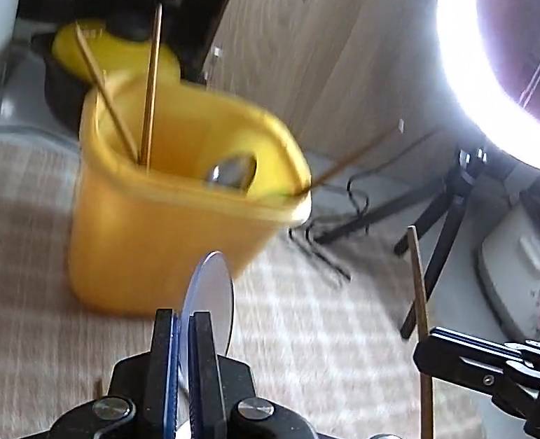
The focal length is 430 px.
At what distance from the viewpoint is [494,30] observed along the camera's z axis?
0.322 meters

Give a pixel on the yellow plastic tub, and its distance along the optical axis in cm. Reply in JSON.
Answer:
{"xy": [171, 234], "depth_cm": 23.7}

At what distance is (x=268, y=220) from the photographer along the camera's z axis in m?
0.243

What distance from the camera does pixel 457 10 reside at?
31.7cm

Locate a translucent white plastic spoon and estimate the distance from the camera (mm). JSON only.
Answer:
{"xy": [211, 295], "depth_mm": 147}

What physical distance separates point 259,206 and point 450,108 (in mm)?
568

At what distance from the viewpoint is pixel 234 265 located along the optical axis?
280mm

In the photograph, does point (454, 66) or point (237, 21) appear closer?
point (454, 66)

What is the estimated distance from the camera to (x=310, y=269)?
0.447m

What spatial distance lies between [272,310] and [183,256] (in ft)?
0.491

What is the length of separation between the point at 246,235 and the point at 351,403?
0.651 feet

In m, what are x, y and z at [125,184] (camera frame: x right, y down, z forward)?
(-0.070, -0.017, 0.202)

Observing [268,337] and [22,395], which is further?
[268,337]

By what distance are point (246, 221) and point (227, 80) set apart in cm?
33.9

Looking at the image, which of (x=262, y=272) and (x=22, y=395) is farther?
(x=262, y=272)

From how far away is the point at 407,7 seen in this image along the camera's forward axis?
533 millimetres

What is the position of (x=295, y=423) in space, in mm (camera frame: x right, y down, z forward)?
(6, 39, 76)

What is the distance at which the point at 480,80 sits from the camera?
342mm

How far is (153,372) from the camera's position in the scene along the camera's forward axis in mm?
87
